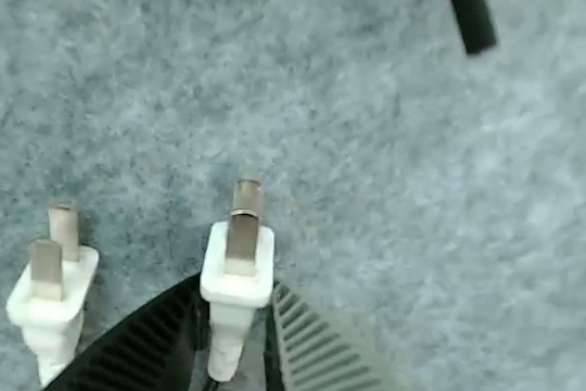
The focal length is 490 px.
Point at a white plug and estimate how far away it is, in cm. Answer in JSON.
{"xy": [47, 299], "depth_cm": 12.3}
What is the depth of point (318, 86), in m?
0.126
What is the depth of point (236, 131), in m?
0.131
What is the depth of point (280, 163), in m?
0.134
